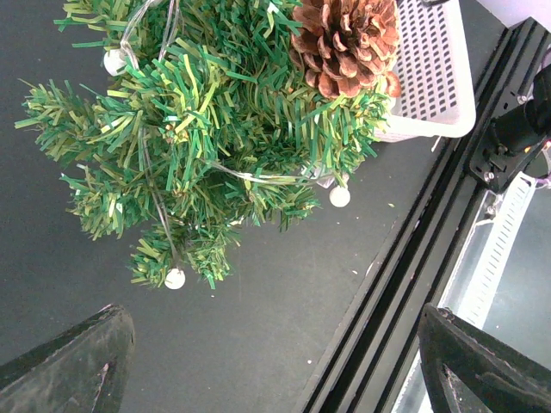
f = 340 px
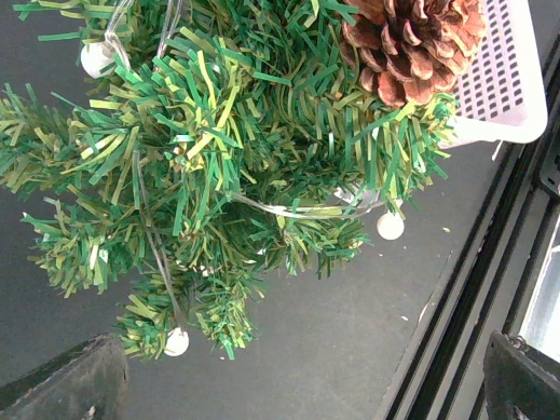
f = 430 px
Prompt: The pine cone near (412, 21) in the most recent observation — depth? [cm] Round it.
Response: 11

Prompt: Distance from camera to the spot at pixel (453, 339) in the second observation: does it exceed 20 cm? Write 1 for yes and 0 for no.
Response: 1

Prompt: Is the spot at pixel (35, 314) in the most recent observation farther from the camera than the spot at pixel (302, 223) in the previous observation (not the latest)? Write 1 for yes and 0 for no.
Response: 0

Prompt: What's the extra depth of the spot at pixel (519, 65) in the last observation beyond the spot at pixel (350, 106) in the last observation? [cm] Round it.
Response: 27

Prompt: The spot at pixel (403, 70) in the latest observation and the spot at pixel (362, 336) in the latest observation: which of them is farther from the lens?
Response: spot at pixel (362, 336) in the latest observation

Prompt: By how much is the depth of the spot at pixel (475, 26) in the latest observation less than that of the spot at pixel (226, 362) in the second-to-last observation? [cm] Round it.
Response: 23

